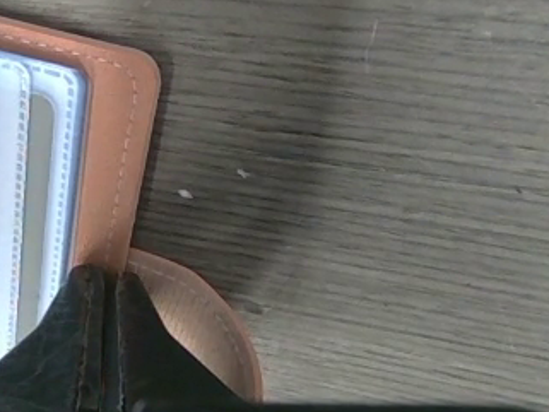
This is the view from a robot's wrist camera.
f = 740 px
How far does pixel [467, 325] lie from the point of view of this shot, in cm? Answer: Roughly 14.4cm.
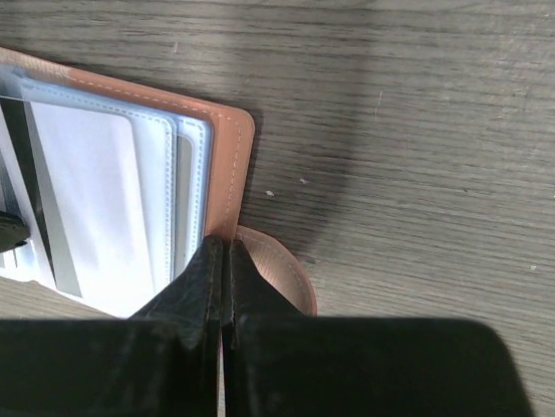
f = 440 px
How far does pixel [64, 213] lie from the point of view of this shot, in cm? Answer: Roughly 15.0cm.
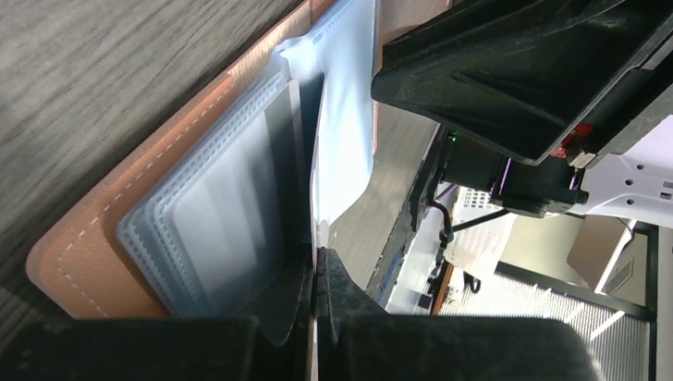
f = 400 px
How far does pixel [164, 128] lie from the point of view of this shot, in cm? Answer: Roughly 8.3cm.
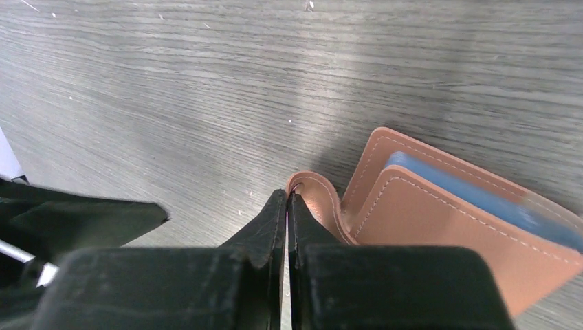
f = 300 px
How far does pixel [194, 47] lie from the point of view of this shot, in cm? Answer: Roughly 16.4cm.
